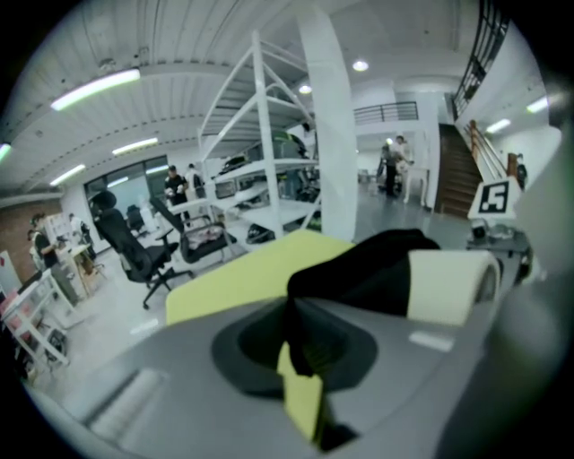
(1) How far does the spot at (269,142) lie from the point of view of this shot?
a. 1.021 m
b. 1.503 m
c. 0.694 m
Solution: c
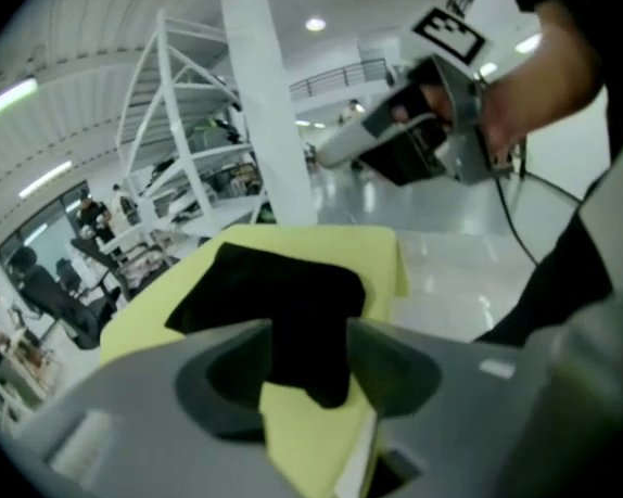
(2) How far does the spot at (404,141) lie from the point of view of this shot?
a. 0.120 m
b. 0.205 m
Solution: a
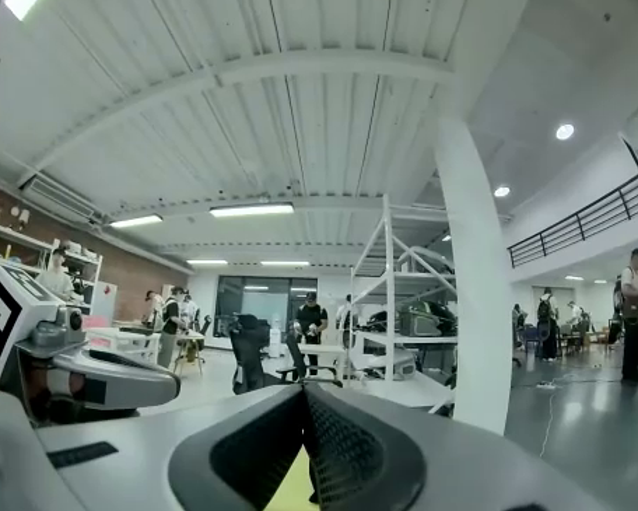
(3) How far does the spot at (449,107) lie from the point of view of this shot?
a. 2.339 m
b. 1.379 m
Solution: b
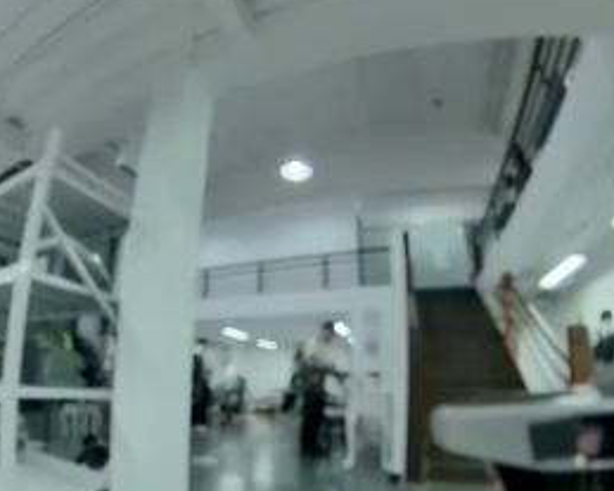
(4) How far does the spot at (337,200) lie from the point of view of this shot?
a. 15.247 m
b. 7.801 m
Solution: b
